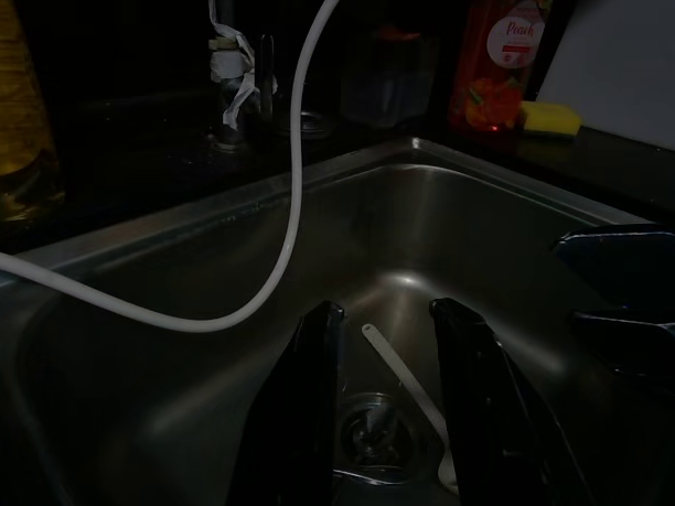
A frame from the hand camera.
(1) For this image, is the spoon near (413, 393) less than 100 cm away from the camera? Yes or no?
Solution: Yes.
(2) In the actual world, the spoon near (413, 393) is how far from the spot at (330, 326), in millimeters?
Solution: Around 426 mm.
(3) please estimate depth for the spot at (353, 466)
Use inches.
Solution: Around 16.9 in.
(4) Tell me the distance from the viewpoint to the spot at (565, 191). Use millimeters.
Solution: Around 500 mm.
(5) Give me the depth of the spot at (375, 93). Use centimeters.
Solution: Around 54.8 cm.
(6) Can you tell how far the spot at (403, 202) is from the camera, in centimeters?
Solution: Around 57.9 cm.
